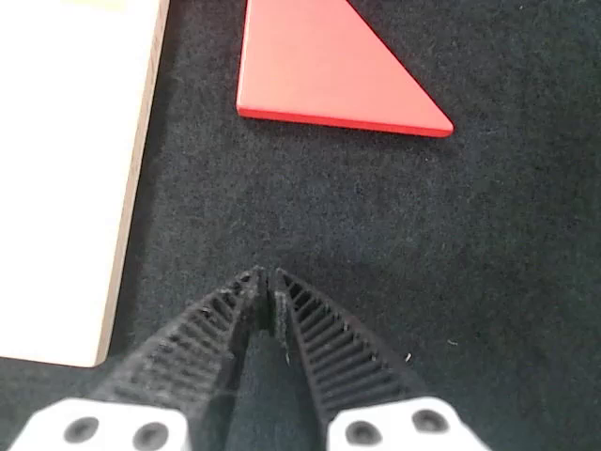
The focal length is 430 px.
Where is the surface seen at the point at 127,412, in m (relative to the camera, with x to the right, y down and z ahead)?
(-0.030, 0.035, 0.077)

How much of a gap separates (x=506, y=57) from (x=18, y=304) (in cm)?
19.0

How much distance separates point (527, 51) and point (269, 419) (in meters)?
0.161

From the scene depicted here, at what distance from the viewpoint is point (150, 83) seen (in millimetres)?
150

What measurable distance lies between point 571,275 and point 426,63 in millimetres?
93

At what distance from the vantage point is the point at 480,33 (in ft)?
0.515

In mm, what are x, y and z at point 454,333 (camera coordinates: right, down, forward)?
(56, 40, 151)

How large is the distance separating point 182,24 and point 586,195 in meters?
0.159

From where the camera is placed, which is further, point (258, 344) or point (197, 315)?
point (258, 344)

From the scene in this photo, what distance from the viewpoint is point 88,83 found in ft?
0.479

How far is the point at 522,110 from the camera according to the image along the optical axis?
0.157 meters

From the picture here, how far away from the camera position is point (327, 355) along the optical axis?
0.317 ft

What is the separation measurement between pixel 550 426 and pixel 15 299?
0.619 feet

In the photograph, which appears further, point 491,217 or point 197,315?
point 491,217

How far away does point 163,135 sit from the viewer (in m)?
0.151

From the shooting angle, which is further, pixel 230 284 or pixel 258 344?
pixel 258 344

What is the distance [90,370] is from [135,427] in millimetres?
82

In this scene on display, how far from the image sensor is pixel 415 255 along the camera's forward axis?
15.3 cm

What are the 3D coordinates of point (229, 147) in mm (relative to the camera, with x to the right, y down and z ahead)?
(-23, -26, 152)

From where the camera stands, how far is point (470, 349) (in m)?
0.151

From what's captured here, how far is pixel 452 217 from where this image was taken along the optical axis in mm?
154
